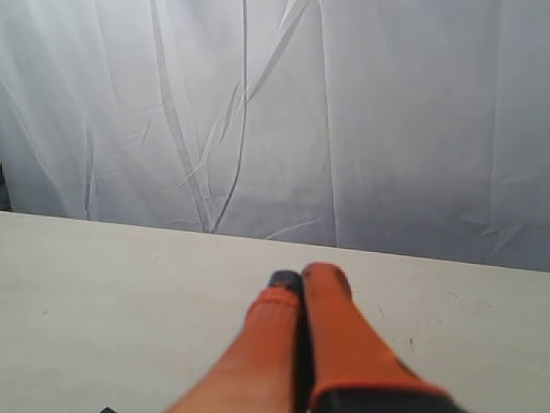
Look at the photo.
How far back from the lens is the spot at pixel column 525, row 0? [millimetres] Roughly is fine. I'd estimate 658 millimetres.
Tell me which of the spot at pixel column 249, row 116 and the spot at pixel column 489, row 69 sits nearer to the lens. The spot at pixel column 489, row 69, by the look of it.
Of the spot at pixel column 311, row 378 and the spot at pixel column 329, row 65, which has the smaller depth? The spot at pixel column 311, row 378.
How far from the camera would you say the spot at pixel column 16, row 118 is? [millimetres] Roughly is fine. The spot at pixel column 16, row 118 sits about 1080 millimetres away.
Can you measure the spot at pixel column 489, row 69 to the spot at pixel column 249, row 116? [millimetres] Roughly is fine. About 395 millimetres apart.
